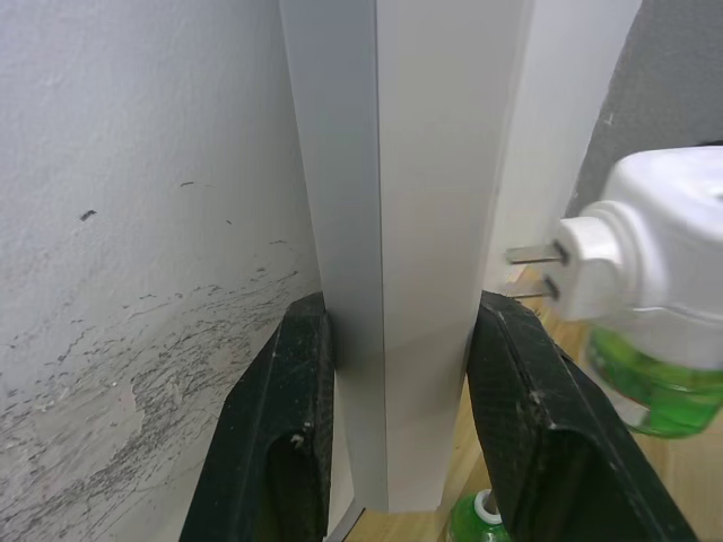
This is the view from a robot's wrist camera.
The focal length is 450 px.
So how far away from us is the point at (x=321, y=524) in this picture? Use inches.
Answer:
2.8 inches
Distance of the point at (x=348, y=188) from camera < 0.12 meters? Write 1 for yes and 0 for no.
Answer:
1
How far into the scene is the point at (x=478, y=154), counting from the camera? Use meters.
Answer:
0.064 meters
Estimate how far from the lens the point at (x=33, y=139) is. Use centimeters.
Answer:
6.3 centimeters
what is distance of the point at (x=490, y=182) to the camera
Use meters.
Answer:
0.066 meters
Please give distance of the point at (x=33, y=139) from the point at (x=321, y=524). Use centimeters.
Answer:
7.1 centimeters
